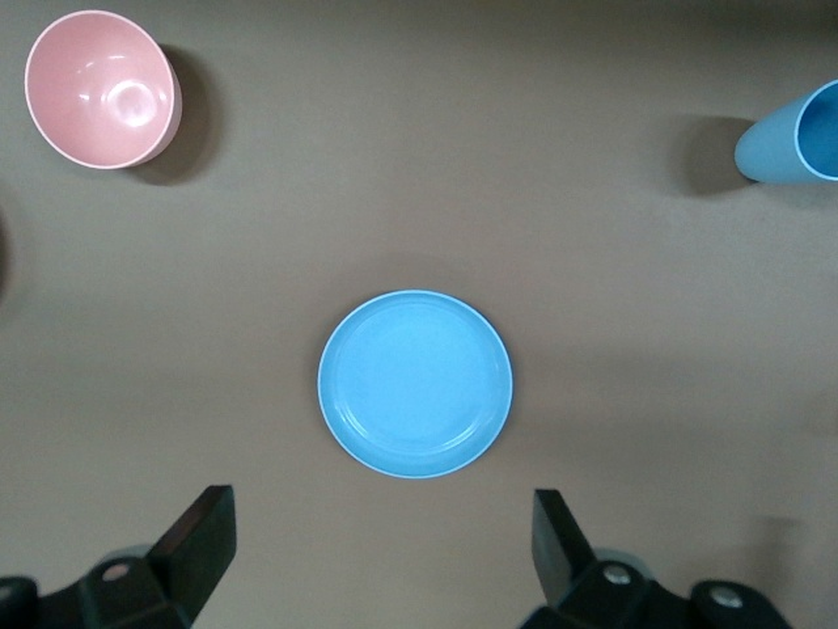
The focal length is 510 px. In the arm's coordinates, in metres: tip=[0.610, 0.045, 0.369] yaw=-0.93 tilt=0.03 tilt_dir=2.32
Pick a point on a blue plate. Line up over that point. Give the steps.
Blue plate: at (415, 385)
Going straight down, the gripper lands at: (419, 332)
Error right in the image ≈ -0.005 m
Error up in the image ≈ -0.057 m
Image right, in the arm's axes = (cos(yaw), sin(yaw)) = (cos(-0.93), sin(-0.93)) = (0.598, -0.802)
Image up, in the arm's axes = (-sin(yaw), cos(yaw)) = (0.802, 0.598)
Move = error right × image right + error up × image up = -0.005 × (0.598, -0.802) + (-0.057) × (0.802, 0.598) = (-0.049, -0.030) m
New position = tip + move = (0.610, 0.045) + (-0.049, -0.030) = (0.561, 0.015) m
Distance to move = √((-0.049)² + (-0.030)²) = 0.057 m
Lined up already (within 0.02 m)? 0.057 ≥ 0.02, so no
